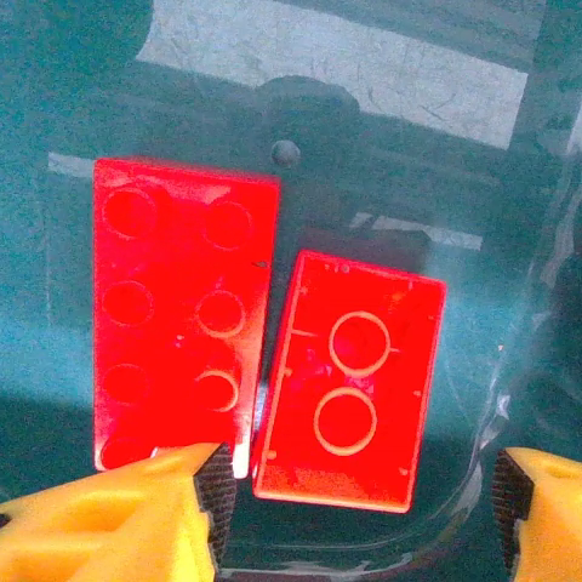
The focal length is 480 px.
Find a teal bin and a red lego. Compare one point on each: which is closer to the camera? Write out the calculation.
Teal bin: at (542, 157), depth ≈ 10.9 cm
Red lego: at (183, 235), depth ≈ 8.4 cm
Comparison: 8.4 < 10.9
Closer: red lego
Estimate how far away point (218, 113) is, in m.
0.098
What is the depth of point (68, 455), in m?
0.116
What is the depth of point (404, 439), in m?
0.103
